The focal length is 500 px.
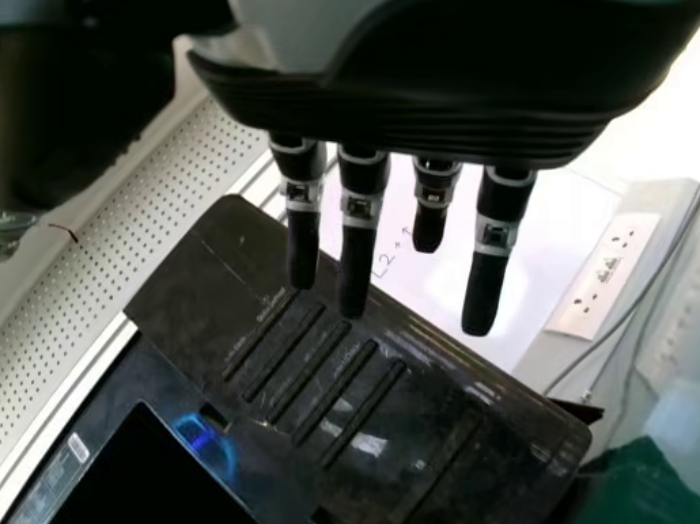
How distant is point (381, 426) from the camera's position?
20.2 centimetres

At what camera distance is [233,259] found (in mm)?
257

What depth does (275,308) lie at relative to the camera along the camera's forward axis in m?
0.24

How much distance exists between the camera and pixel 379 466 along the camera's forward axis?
0.20 m

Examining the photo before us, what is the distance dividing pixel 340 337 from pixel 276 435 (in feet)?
0.17

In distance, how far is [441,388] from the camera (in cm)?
20.0

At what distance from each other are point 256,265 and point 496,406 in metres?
0.14

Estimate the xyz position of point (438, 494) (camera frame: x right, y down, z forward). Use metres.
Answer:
(0.034, 0.094, 0.184)

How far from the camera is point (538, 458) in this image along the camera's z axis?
176 mm

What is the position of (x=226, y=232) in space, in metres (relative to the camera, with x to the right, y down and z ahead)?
(-0.067, -0.016, 0.267)

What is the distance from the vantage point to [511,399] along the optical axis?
18.9 centimetres

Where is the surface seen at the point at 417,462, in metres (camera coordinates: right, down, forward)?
(0.027, 0.082, 0.191)

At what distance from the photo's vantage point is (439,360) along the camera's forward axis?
0.674 feet

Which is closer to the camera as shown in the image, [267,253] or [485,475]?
[485,475]

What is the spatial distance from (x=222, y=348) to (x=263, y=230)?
0.07m

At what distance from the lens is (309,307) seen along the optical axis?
0.23 meters

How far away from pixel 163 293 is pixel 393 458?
150 mm

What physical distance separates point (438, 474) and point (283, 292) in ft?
0.37
